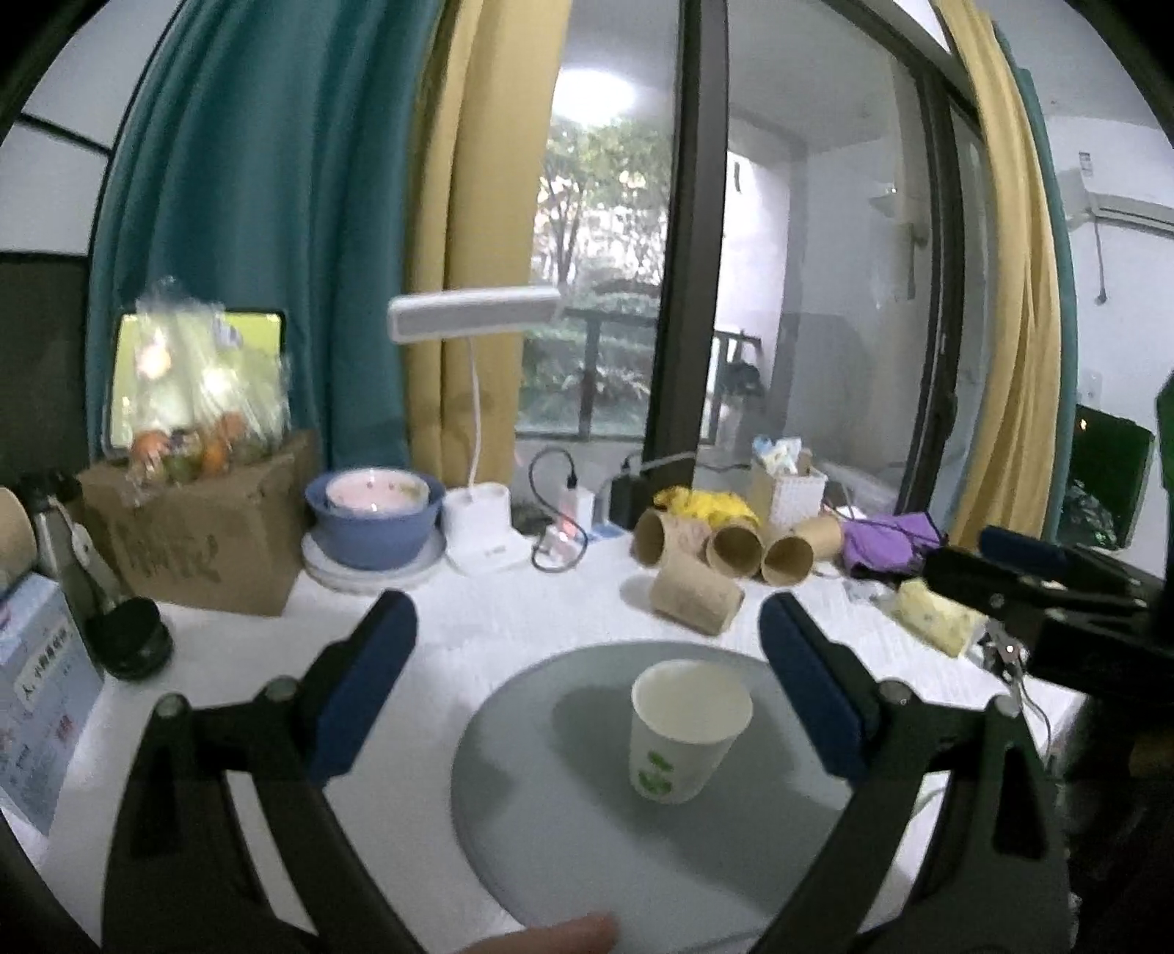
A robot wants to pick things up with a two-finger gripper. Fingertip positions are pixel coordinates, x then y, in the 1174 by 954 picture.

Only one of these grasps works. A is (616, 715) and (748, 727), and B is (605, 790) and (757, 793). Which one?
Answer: A

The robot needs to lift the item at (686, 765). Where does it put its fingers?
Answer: [[617, 710], [751, 746]]

